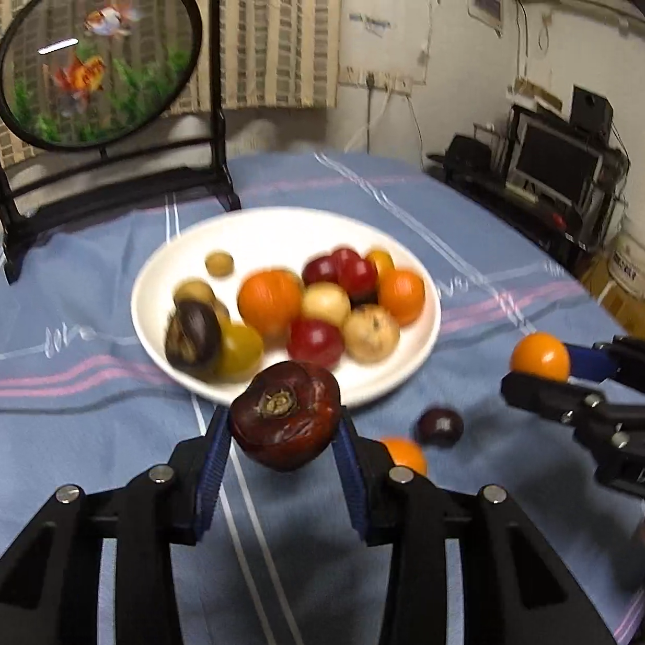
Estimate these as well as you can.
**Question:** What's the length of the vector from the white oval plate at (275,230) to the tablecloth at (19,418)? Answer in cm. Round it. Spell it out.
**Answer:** Thirty-one centimetres

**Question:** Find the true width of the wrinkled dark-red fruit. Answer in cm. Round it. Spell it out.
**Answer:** Four centimetres

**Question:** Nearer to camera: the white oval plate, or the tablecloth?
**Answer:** The tablecloth

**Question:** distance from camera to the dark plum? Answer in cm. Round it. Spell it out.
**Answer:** Seventeen centimetres

